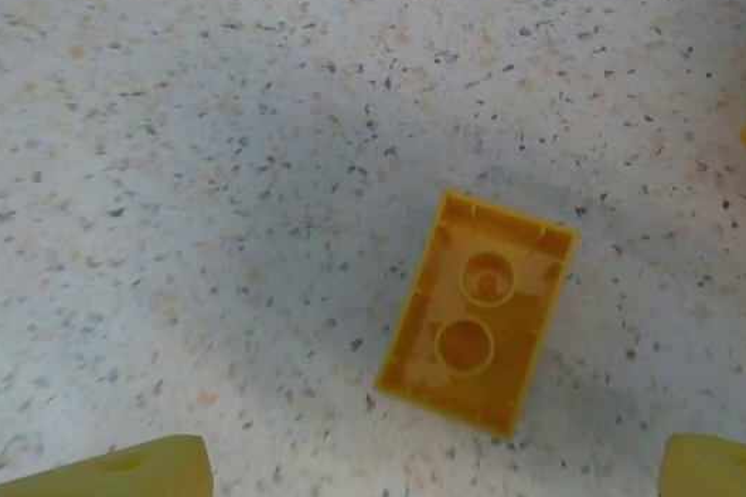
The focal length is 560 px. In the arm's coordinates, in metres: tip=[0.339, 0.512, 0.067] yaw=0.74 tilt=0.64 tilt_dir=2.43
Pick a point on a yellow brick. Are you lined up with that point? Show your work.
Yellow brick: pixel (476, 312)
Where the gripper would land if it went straight down: (450, 426)
Error right in the image ≈ 0.008 m
Error up in the image ≈ 0.028 m
Image right, in the arm's axes = (cos(yaw), sin(yaw)) = (cos(0.74), sin(0.74)) = (0.738, 0.674)
Image up, in the arm's axes = (-sin(yaw), cos(yaw)) = (-0.674, 0.738)
Move = error right * image right + error up * image up = 0.008 * (0.738, 0.674) + 0.028 * (-0.674, 0.738) = (-0.013, 0.026) m
Goal = tip + move = (0.339, 0.512) + (-0.013, 0.026) = (0.326, 0.538) m
Length of the move = sqrt((-0.013)^2 + 0.026^2) = 0.029 m
Lined up (within 0.02 m)? 0.029 >= 0.02, so no
